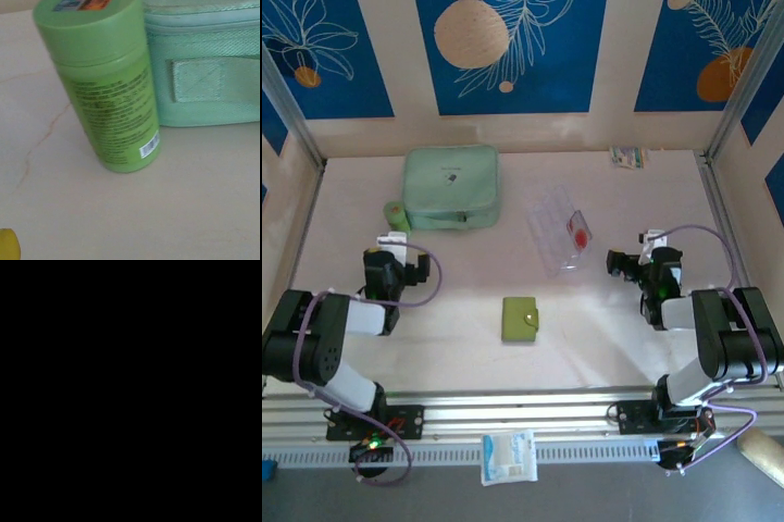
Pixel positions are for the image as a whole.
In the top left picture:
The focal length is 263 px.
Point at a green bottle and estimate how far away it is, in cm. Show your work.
Location: (107, 84)
Endpoints: (63, 84), (151, 70)
Span in pixels = √((151 - 63)² + (84 - 70)²) = 89 px
Real span ≈ 4.5 cm
Distance from the camera = focal length × real span / span in pixels = 263 × 4.5 / 89 = 13.3 cm
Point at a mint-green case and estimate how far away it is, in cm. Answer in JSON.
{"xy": [251, 72], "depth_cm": 15.1}
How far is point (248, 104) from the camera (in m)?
0.171
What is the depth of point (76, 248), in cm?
15.5
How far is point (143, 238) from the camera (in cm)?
15.3
